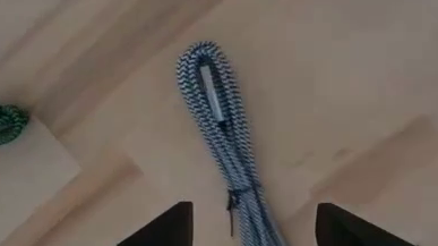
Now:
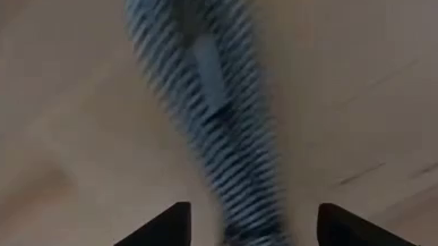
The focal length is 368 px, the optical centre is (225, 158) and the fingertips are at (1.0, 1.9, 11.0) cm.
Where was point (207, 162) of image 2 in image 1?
[214, 150]
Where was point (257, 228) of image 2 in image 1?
[250, 191]
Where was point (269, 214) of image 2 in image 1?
[252, 178]
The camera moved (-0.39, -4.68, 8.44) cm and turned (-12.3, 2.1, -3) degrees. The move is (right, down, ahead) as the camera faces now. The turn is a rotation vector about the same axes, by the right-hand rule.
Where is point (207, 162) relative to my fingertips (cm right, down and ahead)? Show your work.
Same point in image 1: (214, 150)
Lens distortion: small
Without the rotation = (214, 150) rotated by (12.3, -2.1, 3) degrees = (202, 68)
Disparity in y = 68 - 162 = -94 px
Pixels from centre = 68 - 158 = -90 px
Depth = (focal length × move down - pixels from centre × move ahead) / disparity = (368 × (-4.68) - (-90) × 8.44) / (-94) = (-1722.24 - (-759.6)) / (-94) = -962.64 / (-94) = 10.2 cm
Right of the camera = (x - centre x) × depth / focal length = (207 - 225) × 10.2 / 368 = -0.5 cm
Down from the camera = (y - centre y) × depth / focal length = (162 - 158) × 10.2 / 368 = 0.1 cm
From the fingertips = (right, down, depth) - fingertips = (-0.5, 0.1, 10.2) - (1.0, 1.9, 11.0) = (-1.5, -1.8, -0.8) cm
Between the fingers? no
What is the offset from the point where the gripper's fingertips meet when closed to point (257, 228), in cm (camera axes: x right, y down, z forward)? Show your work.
Same point in image 1: (250, 191)
Lens distortion: small
Without the rotation = (250, 191) rotated by (12.3, -2.1, 3) degrees = (237, 113)
Disparity in y = 113 - 228 = -115 px
Pixels from centre = 113 - 158 = -45 px
Depth = (focal length × move down - pixels from centre × move ahead) / disparity = (368 × (-4.68) - (-45) × 8.44) / (-115) = (-1722.24 - (-379.8)) / (-115) = -1342.44 / (-115) = 11.7 cm
Right of the camera = (x - centre x) × depth / focal length = (257 - 225) × 11.7 / 368 = 1.0 cm
Down from the camera = (y - centre y) × depth / focal length = (228 - 158) × 11.7 / 368 = 2.2 cm
From the fingertips = (right, down, depth) - fingertips = (1.0, 2.2, 11.7) - (1.0, 1.9, 11.0) = (0.0, 0.3, 0.7) cm
Between the fingers? maybe
